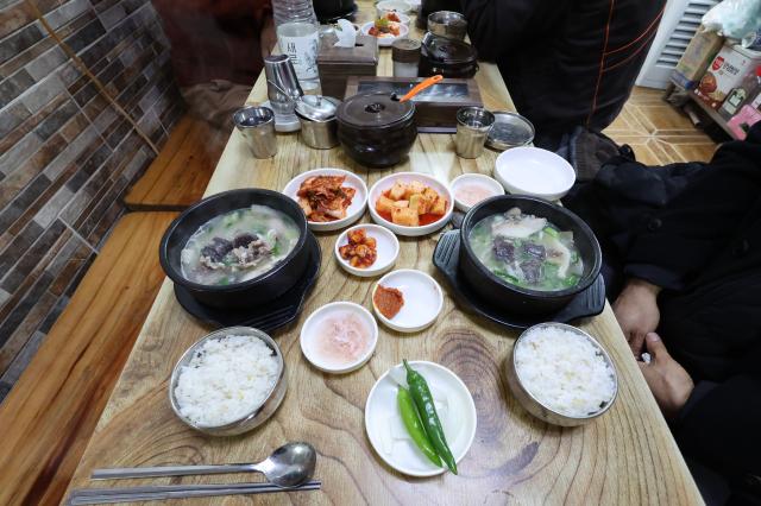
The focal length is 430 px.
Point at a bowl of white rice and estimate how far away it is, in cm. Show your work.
Position in the image: (228, 381)
Edges: (175, 413), (280, 350)
Size in the image = sqrt((280 - 175)**2 + (413 - 350)**2) = 122 px
True size ~ 11.5 cm
Distance = focal length * true size / size in the image = 430 * 11.5 / 122 = 40.5 cm
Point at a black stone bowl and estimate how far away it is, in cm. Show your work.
Position in the image: (250, 286)
Edges: (158, 248), (308, 251)
Size in the image = sqrt((308 - 158)**2 + (251 - 248)**2) = 150 px
True size ~ 16.5 cm
Distance = focal length * true size / size in the image = 430 * 16.5 / 150 = 47.3 cm
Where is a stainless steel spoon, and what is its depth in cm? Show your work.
Position in the image: (272, 467)
Edges: (92, 476), (315, 462)
Size in the image = sqrt((315 - 92)**2 + (476 - 462)**2) = 223 px
True size ~ 19.6 cm
Distance = focal length * true size / size in the image = 430 * 19.6 / 223 = 37.8 cm
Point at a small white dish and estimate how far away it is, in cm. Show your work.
Position in the image: (394, 425)
Edges: (369, 438), (472, 397)
Size in the image = sqrt((472 - 369)**2 + (438 - 397)**2) = 111 px
True size ~ 10.6 cm
Distance = focal length * true size / size in the image = 430 * 10.6 / 111 = 41.1 cm
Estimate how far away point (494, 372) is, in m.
0.45
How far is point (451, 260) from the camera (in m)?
0.51
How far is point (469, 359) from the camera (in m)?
0.46
